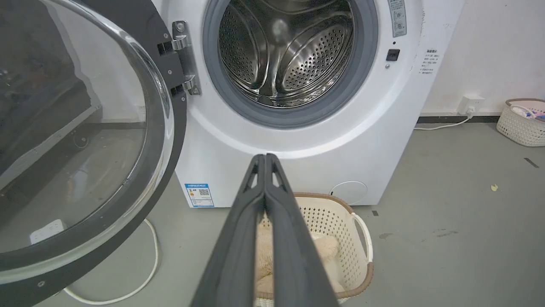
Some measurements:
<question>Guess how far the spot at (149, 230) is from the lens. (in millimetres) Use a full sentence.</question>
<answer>The spot at (149, 230) has a depth from the camera of 647 millimetres.</answer>
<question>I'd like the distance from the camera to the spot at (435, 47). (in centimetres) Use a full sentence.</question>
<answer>The distance from the camera to the spot at (435, 47) is 37.7 centimetres.</answer>
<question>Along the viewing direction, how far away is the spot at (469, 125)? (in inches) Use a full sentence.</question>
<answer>Seen from the camera, the spot at (469, 125) lies at a depth of 42.1 inches.</answer>
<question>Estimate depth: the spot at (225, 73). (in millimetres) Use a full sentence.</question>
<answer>The spot at (225, 73) sits 437 millimetres from the camera.</answer>
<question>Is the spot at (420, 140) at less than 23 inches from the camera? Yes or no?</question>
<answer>No</answer>
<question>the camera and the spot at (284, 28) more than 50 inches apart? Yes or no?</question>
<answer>No</answer>
